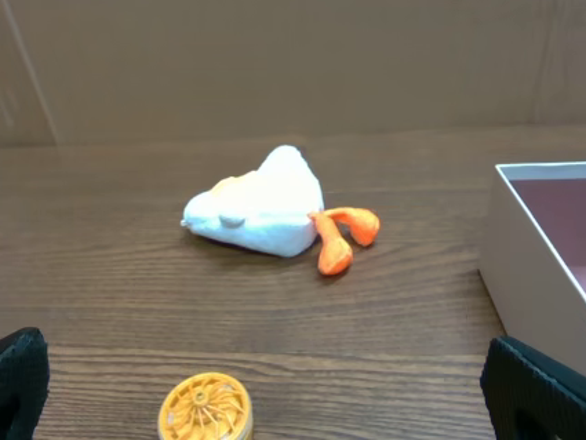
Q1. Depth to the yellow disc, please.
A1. 245 millimeters from the camera.

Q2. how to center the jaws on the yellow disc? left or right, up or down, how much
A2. Approximately 33 millimeters left and 141 millimeters down.

